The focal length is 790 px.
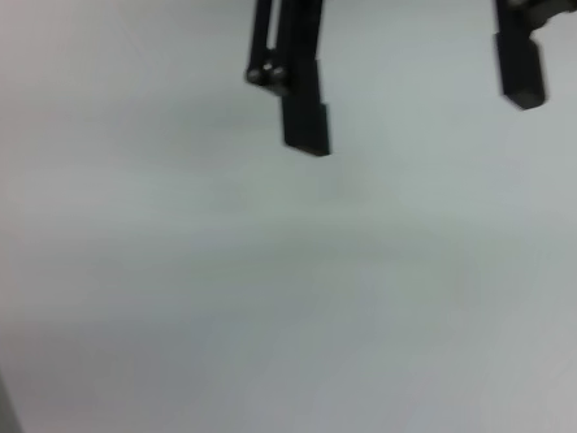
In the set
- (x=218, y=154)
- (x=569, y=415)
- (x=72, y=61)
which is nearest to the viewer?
(x=569, y=415)

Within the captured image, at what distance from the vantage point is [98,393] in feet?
0.982

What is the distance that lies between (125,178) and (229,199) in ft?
0.187

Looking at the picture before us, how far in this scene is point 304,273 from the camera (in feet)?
1.118

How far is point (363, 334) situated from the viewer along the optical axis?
0.314m

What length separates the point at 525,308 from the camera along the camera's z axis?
0.322 metres

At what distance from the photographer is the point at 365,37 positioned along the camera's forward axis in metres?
0.489

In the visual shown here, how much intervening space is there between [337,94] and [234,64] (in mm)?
70

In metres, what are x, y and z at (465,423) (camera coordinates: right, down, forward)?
(0.063, 0.073, 0.283)

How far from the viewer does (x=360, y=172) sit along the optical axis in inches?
15.39

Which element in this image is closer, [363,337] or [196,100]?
[363,337]

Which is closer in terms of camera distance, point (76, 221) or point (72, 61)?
point (76, 221)

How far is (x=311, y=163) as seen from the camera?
0.398 metres

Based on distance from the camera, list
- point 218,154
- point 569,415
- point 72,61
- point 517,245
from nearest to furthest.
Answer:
point 569,415, point 517,245, point 218,154, point 72,61

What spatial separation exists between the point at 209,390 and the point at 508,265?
0.138m

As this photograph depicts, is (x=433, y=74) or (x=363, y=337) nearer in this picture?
(x=363, y=337)

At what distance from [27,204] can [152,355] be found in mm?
120

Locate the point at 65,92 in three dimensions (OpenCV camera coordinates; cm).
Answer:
(-13.0, -7.2, 46.0)

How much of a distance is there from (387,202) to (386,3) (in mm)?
196

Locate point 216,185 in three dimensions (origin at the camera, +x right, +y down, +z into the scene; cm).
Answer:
(-3.6, -1.5, 38.8)

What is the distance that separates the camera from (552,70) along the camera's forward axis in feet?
1.486

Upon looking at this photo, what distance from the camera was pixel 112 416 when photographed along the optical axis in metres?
0.291

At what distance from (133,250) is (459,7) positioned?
0.279 meters
